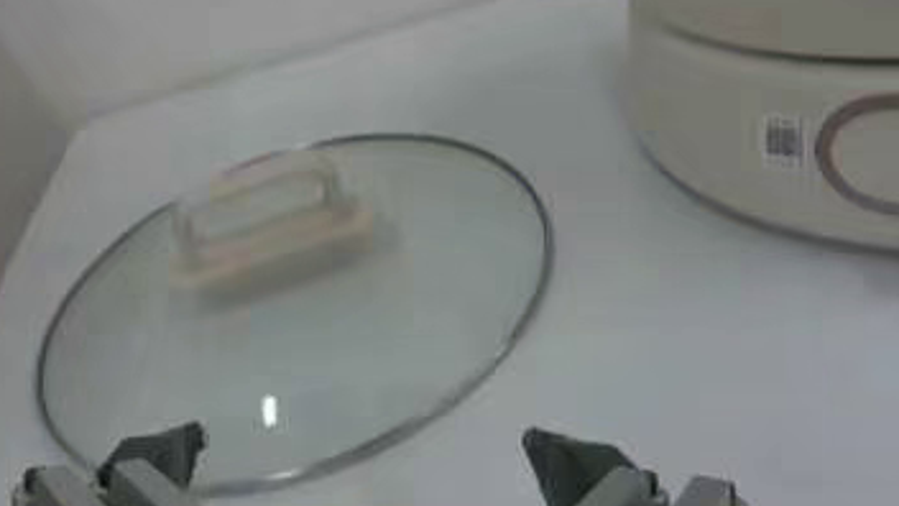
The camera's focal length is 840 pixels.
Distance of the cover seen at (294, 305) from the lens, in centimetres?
42.5 cm
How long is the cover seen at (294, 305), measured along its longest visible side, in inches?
10.8 in
